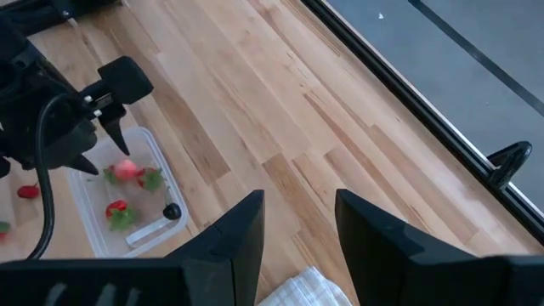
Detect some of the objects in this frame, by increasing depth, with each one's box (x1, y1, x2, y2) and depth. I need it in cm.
red strawberry: [105, 200, 135, 231]; 38.8 cm
black round object: [162, 202, 182, 220]; 39.5 cm
red strawberry: [136, 167, 163, 192]; 40.7 cm
red strawberry: [17, 184, 40, 199]; 41.2 cm
clear plastic container: [68, 127, 188, 258]; 42.1 cm

